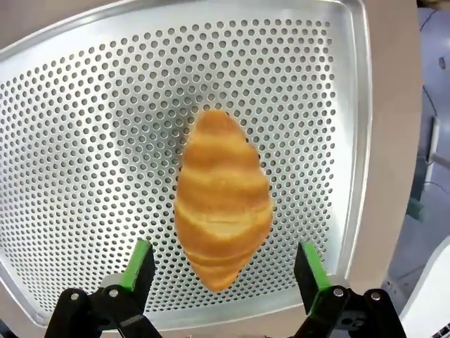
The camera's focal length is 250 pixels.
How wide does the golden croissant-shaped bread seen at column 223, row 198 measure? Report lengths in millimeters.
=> 64 mm
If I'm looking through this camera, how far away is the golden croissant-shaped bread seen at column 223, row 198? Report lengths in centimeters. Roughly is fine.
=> 15 cm
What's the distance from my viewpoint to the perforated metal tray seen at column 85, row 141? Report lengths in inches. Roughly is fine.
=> 7 in
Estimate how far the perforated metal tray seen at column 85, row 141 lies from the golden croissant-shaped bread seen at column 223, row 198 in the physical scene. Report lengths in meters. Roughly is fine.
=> 0.11 m
